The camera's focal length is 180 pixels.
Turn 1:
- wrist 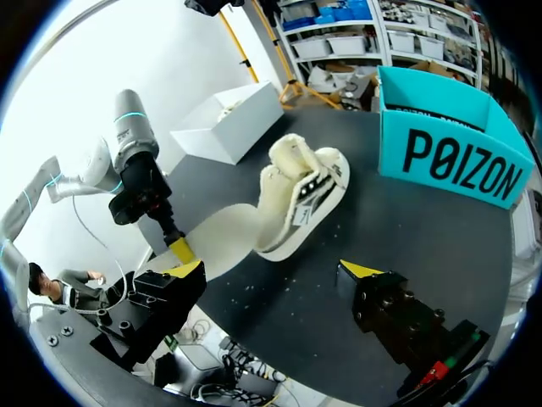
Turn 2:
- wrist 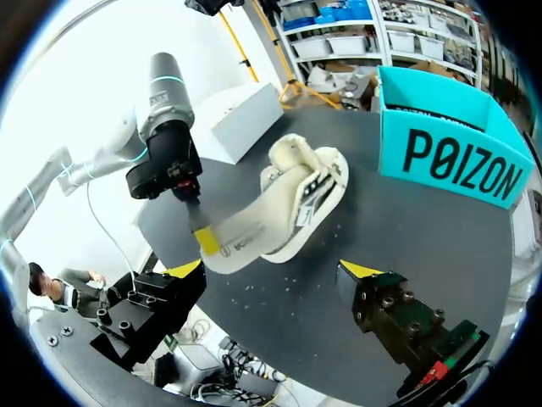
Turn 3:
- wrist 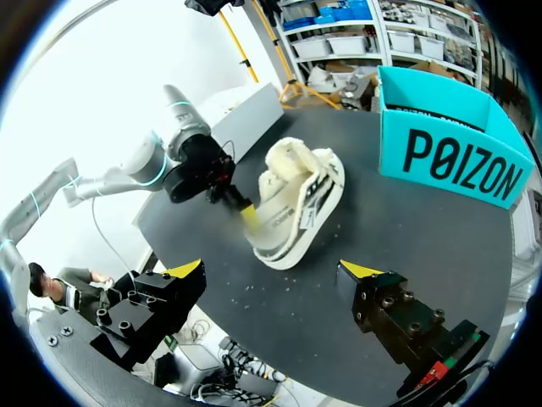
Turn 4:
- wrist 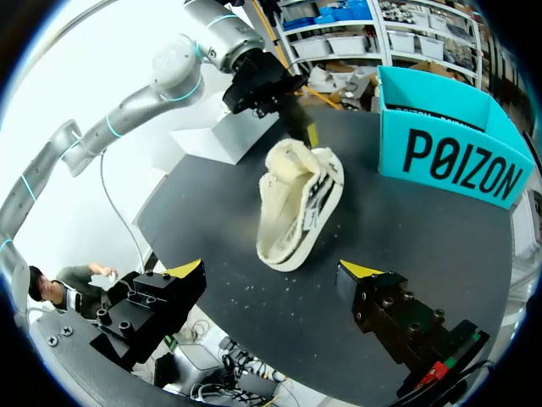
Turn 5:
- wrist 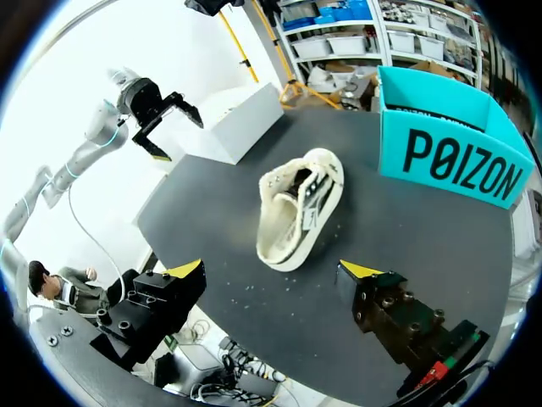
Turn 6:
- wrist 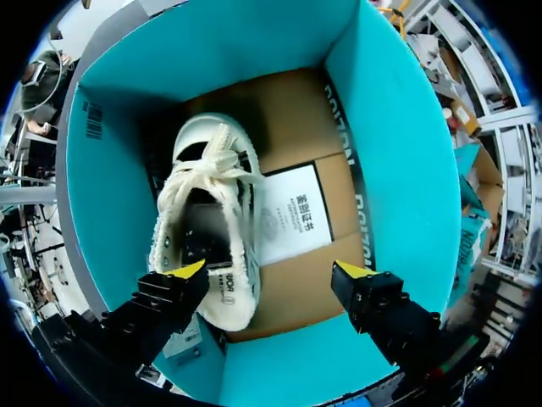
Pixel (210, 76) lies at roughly 170 millimeters from the camera.
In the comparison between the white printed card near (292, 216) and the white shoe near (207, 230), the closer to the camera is the white shoe.
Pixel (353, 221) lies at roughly 229 millimeters from the camera.
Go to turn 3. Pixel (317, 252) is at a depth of 292 millimeters.
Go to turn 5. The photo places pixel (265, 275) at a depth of 302 millimeters.
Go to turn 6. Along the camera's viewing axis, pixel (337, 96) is 189 millimeters out.
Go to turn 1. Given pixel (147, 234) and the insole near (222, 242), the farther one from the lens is pixel (147, 234).
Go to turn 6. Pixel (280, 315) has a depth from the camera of 235 millimeters.
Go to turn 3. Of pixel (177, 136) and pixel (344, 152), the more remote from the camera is pixel (344, 152).
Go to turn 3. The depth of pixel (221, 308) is 290 millimeters.
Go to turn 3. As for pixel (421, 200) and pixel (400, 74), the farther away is pixel (400, 74).
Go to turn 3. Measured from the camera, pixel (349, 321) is 205 millimeters away.
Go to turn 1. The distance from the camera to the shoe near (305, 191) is 268 millimeters.
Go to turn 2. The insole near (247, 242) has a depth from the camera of 229 millimeters.
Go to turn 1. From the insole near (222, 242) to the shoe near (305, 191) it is 145 millimeters.
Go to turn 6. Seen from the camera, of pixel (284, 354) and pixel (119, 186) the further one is pixel (284, 354).
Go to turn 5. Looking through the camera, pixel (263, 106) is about 535 millimeters away.
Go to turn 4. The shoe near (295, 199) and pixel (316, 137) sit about 115 millimeters from each other.
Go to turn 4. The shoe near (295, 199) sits 320 millimeters from the camera.
